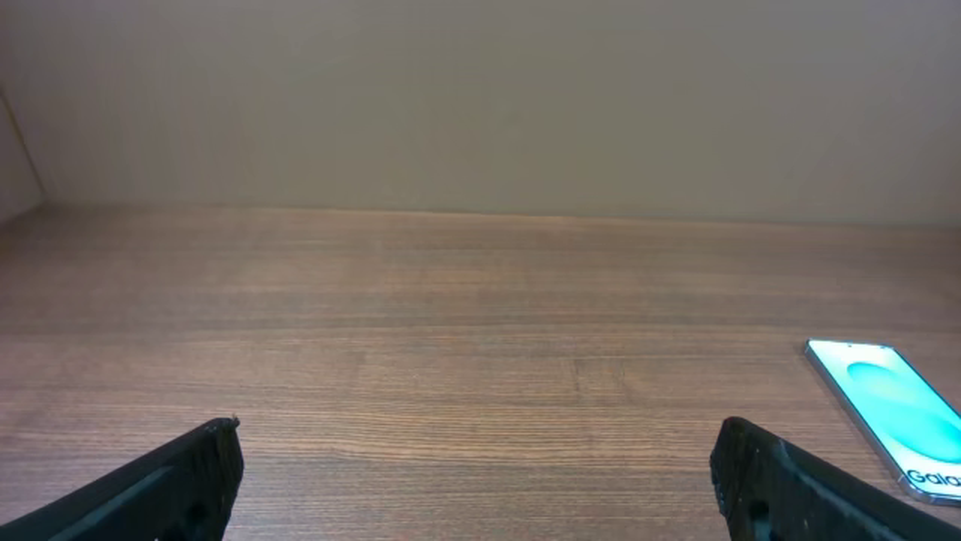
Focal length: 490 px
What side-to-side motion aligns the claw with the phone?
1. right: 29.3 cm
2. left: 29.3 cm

1.

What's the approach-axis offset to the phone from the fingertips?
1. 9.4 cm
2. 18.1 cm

2.

